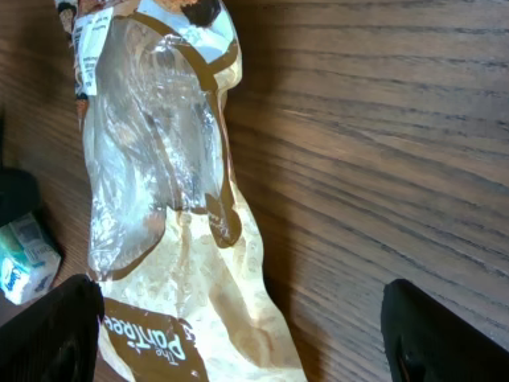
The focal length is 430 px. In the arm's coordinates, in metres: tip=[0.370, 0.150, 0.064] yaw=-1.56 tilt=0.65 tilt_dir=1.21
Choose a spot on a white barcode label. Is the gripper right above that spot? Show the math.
White barcode label: pixel (87, 45)
Going straight down, the gripper lands at: (369, 205)
Error right in the image ≈ -0.121 m
Error up in the image ≈ 0.056 m
Image right, in the arm's axes = (cos(yaw), sin(yaw)) = (cos(-1.56), sin(-1.56)) = (0.011, -1.000)
Image up, in the arm's axes = (-sin(yaw), cos(yaw)) = (1.000, 0.011)
Move = error right * image right + error up * image up = -0.121 * (0.011, -1.000) + 0.056 * (1.000, 0.011) = (0.055, 0.122) m
New position = tip + move = (0.370, 0.150) + (0.055, 0.122) = (0.425, 0.272) m
Length of the move = sqrt(0.055^2 + 0.122^2) = 0.134 m
Lined up (within 0.02 m)? 0.134 >= 0.02, so no
